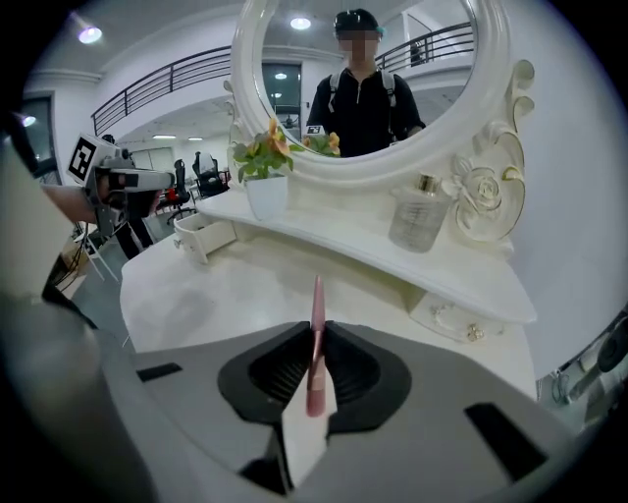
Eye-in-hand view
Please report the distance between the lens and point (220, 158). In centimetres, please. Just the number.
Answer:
333
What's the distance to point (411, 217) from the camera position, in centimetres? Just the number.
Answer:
17
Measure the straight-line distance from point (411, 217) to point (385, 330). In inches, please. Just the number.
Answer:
6
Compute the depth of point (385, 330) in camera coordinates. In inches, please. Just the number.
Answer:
7
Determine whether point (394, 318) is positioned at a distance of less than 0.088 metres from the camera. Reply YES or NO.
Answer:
NO
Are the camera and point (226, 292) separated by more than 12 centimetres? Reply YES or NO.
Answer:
YES
